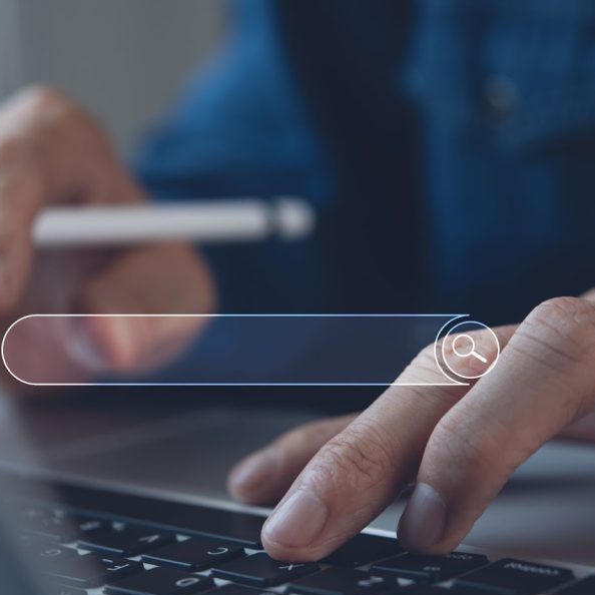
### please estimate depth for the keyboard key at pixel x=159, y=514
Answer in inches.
15.0

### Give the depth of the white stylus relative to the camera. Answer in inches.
19.7

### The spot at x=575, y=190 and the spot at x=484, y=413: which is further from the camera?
spot at x=575, y=190

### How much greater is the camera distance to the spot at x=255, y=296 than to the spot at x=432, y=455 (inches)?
12.9

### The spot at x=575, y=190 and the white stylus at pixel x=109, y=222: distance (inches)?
8.5

